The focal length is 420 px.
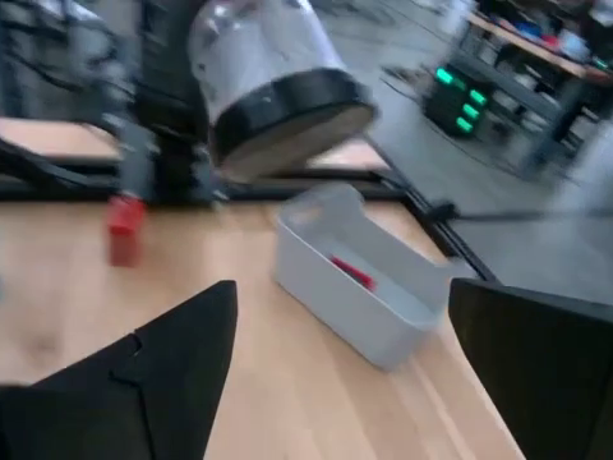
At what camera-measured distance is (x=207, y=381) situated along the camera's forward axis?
0.084 m

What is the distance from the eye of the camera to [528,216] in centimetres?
272.0

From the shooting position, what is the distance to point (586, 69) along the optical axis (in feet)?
8.862

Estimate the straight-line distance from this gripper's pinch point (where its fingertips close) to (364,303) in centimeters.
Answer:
28.8

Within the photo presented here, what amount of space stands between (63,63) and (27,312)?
98.75 inches

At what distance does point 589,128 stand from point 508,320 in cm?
403.3

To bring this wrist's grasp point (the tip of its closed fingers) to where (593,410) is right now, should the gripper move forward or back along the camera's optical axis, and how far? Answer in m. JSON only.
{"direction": "back", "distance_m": 0.048}

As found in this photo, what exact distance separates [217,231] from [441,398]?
312mm

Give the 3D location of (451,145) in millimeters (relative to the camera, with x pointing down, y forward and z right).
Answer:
(-689, 3351, 1175)

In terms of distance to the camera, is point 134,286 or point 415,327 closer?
point 415,327

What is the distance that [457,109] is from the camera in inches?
133.09

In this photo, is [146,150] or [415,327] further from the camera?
[146,150]

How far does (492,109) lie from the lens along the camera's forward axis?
11.494ft

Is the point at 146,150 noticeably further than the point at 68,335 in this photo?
Yes

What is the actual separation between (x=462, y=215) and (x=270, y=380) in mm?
2355

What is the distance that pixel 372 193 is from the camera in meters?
0.658

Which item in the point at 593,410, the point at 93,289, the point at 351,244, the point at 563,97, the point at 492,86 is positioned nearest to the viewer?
the point at 593,410

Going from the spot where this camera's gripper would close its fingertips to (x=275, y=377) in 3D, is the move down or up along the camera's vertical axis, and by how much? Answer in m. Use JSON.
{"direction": "down", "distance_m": 0.118}

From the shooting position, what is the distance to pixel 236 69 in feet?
0.332

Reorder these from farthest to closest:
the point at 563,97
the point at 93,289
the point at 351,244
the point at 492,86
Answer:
1. the point at 492,86
2. the point at 563,97
3. the point at 351,244
4. the point at 93,289

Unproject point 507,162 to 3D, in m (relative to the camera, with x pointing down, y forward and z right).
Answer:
(-0.548, 3.367, 1.644)

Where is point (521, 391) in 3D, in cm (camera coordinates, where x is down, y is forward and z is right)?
(3.1, 7.8, 4.1)

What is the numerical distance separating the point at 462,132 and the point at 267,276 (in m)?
3.380

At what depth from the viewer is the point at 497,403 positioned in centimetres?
8.8

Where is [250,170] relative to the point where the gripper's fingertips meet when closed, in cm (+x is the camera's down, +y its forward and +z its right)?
(-3.5, 0.7, -2.7)

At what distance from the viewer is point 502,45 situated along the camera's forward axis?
3.476m

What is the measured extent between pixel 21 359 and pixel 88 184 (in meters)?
0.220
